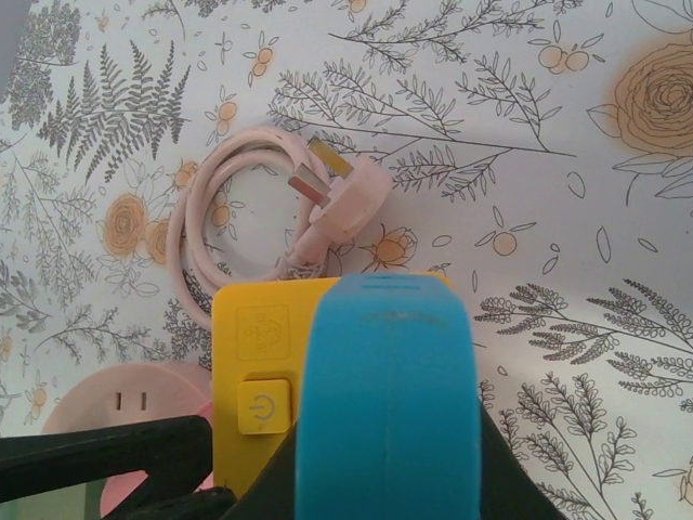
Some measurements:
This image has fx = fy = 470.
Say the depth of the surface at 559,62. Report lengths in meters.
approx. 0.182 metres

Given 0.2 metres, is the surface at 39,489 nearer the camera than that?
yep

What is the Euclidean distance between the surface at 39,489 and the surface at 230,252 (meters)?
approx. 0.151 metres

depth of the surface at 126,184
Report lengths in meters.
approx. 0.298 metres

